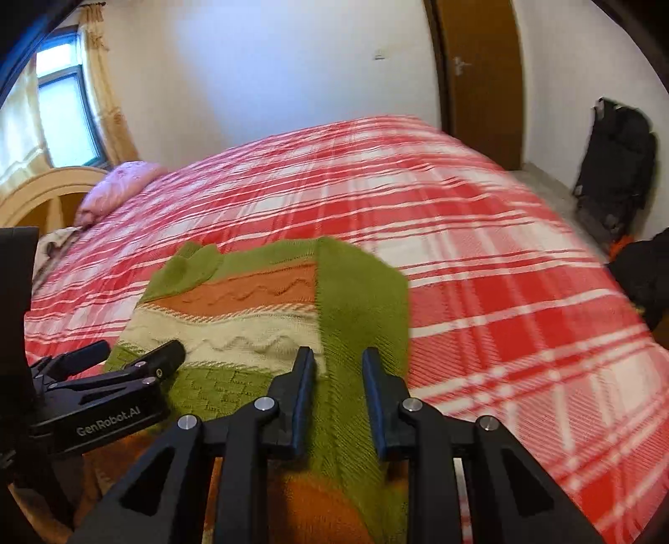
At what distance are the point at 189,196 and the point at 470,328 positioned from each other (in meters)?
0.59

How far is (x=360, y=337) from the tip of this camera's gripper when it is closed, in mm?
17

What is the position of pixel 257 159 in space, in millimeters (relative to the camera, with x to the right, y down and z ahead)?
(-209, -340, 604)

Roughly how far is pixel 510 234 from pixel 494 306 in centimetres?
9.6

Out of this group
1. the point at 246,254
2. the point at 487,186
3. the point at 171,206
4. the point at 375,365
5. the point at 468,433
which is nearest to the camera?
the point at 468,433

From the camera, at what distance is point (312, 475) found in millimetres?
82

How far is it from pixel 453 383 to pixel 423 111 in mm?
2061

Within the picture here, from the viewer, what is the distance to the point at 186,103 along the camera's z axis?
1.35m

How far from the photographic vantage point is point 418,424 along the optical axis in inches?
2.65

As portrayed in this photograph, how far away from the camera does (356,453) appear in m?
0.09

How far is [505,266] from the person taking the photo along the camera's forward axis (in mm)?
170

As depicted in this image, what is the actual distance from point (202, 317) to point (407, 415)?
0.14m

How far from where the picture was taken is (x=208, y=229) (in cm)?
32.0

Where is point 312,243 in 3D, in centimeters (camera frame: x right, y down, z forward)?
(-1.6, -2.9, 17.1)

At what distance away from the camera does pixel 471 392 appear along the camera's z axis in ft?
0.37

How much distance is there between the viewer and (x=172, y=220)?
39.3 cm

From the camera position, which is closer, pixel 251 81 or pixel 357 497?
pixel 357 497

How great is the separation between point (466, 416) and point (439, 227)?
171mm

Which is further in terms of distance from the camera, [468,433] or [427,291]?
[427,291]

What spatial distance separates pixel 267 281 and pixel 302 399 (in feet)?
0.30

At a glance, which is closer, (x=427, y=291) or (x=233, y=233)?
(x=427, y=291)

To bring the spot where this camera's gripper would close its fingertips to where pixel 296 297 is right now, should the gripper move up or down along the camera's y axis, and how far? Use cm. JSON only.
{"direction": "up", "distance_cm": 3.1}

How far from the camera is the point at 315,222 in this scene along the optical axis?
26.8 centimetres

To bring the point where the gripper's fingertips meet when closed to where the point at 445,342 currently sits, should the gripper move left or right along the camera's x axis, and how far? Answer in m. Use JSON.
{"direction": "right", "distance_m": 0.063}

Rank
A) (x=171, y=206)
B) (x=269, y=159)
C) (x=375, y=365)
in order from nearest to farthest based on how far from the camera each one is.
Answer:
(x=375, y=365)
(x=171, y=206)
(x=269, y=159)

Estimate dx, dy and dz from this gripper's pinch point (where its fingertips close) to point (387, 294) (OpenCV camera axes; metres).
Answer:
(0.028, -0.032, 0.016)

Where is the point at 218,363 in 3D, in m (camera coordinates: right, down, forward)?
(-0.064, 0.042, 0.125)
